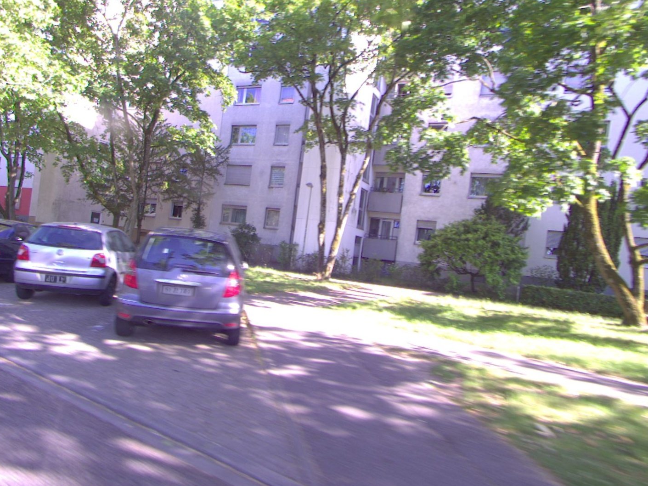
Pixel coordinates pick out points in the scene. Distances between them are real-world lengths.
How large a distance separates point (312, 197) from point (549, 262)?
41.9ft

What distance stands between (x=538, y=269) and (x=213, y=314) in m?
21.7

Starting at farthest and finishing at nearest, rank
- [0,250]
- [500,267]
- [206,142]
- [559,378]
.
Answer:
[206,142]
[500,267]
[0,250]
[559,378]

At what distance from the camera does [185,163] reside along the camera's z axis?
94.6 feet

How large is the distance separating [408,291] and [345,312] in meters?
8.34

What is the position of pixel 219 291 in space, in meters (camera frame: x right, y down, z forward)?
(-1.42, 0.64, 6.14)

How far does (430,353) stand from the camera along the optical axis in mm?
7295

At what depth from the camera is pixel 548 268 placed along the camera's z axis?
23.5 metres

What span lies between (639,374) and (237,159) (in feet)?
92.6

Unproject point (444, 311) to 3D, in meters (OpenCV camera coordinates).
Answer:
(3.43, 1.88, 12.90)

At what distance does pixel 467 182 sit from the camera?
2564 cm

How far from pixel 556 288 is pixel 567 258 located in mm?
1647

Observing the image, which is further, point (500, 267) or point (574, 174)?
point (500, 267)

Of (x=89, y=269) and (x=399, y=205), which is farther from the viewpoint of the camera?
(x=399, y=205)

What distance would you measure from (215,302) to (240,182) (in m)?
26.8

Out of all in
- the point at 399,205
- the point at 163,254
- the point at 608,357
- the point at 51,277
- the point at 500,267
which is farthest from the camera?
the point at 399,205

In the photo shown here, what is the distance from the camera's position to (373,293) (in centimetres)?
1651

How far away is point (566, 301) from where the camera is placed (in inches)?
739

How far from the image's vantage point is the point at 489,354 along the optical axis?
7.90 metres

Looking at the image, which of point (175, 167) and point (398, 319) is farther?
point (175, 167)

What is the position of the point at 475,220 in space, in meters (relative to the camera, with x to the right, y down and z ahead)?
(7.13, -1.01, 21.63)

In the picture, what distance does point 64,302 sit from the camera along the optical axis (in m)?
8.33

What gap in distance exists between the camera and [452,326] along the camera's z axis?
1055 centimetres
